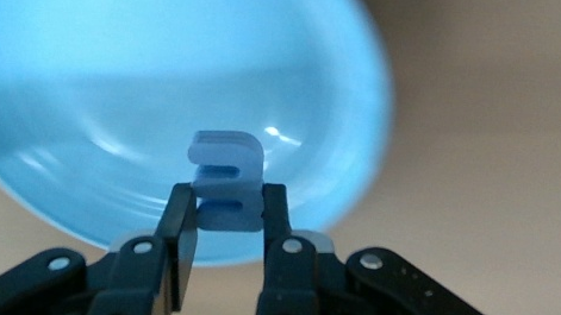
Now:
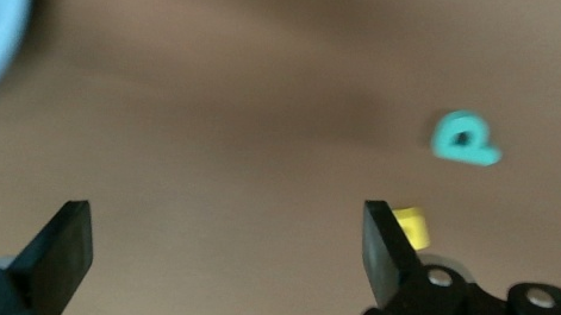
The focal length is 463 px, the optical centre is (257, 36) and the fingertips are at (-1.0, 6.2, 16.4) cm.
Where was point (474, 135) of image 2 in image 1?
out of view
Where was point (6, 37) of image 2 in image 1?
[367, 124]
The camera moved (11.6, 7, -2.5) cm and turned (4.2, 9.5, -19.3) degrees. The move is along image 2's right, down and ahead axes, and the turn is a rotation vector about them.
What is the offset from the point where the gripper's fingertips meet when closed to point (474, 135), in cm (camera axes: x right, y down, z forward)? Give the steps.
In image 1: out of view, so can't triangulate
Depth by eye ≈ 24.1 cm
Right of the camera = (x - centre x) · depth / focal length = (474 - 257) · 24.1 / 463 = 11.3 cm
Down from the camera = (y - centre y) · depth / focal length = (135 - 36) · 24.1 / 463 = 5.2 cm
From the fingertips = (right, down, depth) - fingertips = (11.3, 5.2, 24.1) - (-1.0, 6.2, 16.4) = (12.3, -1.0, 7.7) cm
Would closing now pinch that exact spot? no
